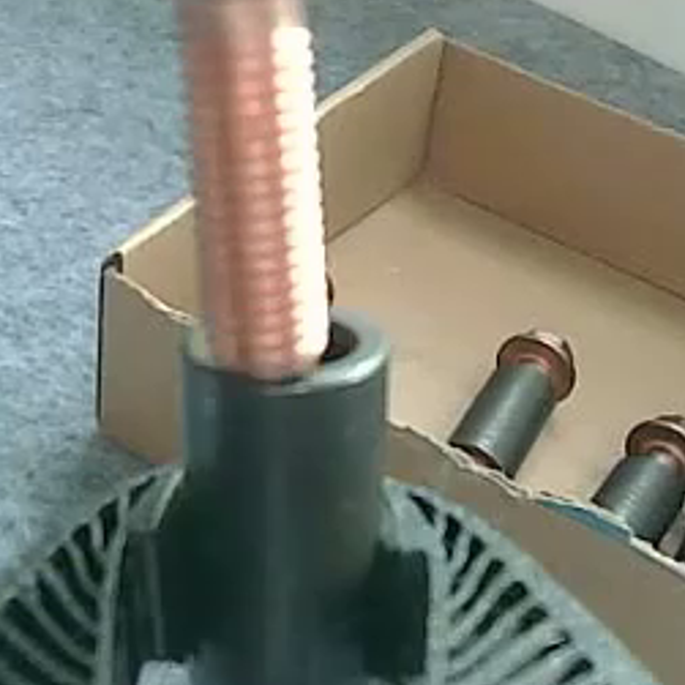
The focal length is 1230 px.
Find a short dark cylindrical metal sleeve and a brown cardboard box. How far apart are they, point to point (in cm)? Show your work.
Short dark cylindrical metal sleeve: pixel (285, 457), depth ≈ 10.0 cm
Brown cardboard box: pixel (498, 206), depth ≈ 37.3 cm
Gap in the image plane ≈ 6.0 cm
Depth gap = 37.3 - 10.0 = 27.3 cm
Total distance = sqrt(gap in the image plane^2 + depth gap^2) = sqrt(6.0^2 + 27.3^2) = 28.0 cm
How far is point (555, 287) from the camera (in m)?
0.360
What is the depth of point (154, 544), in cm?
10.9
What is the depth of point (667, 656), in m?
0.226
